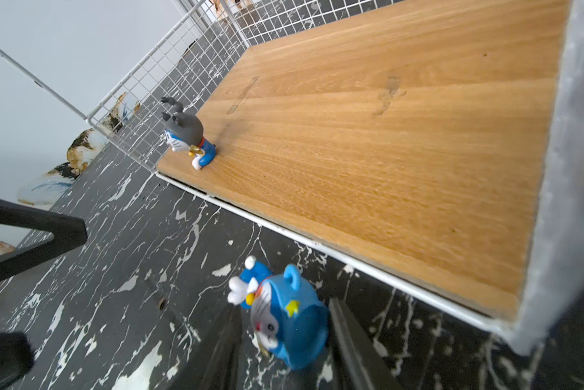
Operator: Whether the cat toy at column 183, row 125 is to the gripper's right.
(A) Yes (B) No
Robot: (B)
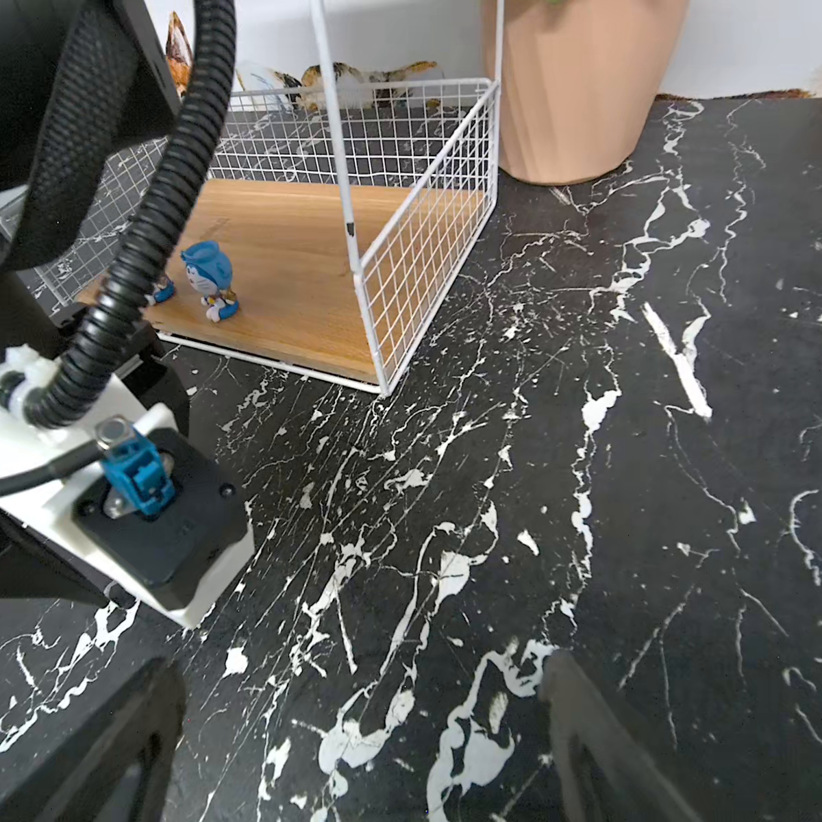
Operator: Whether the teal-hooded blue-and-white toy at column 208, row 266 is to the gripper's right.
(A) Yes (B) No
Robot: (B)
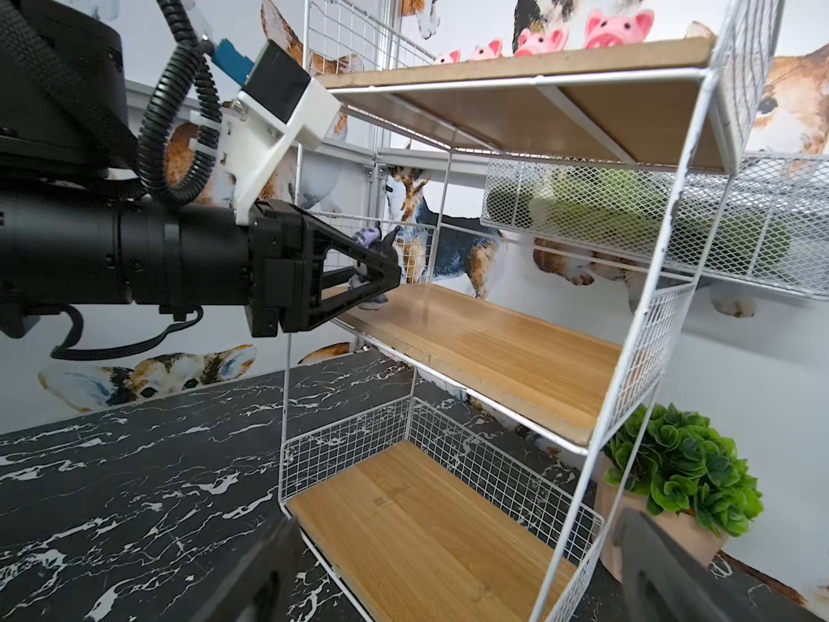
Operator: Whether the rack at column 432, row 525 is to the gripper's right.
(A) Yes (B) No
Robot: (B)
